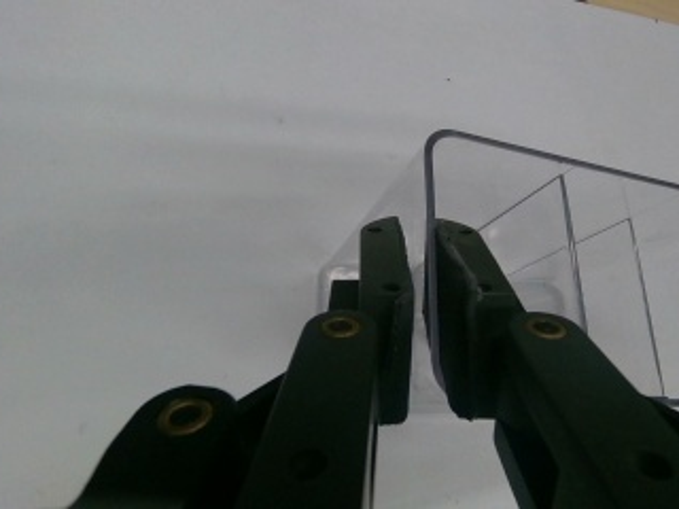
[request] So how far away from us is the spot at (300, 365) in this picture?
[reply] approx. 0.066 metres
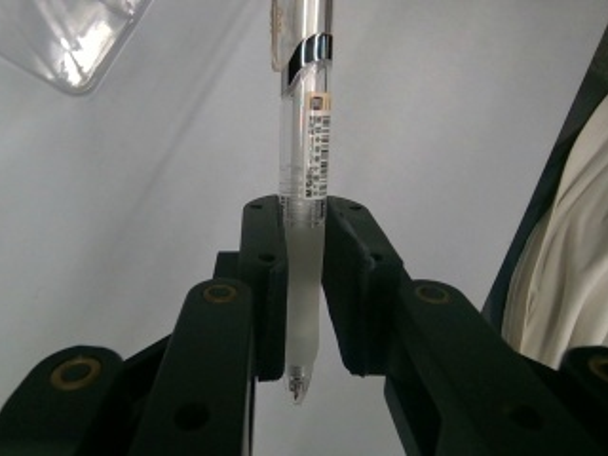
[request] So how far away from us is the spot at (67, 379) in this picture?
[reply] approx. 0.056 metres
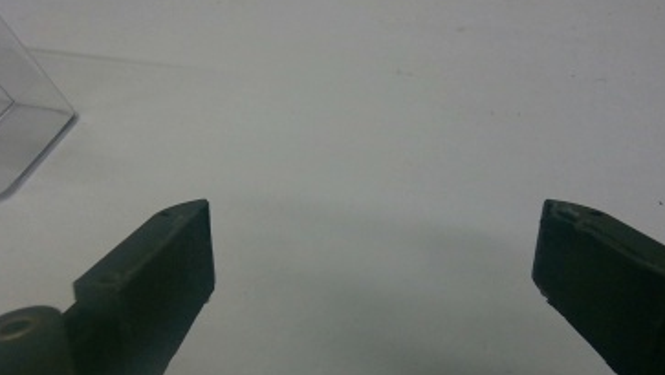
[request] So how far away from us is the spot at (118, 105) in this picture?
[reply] approx. 0.219 metres
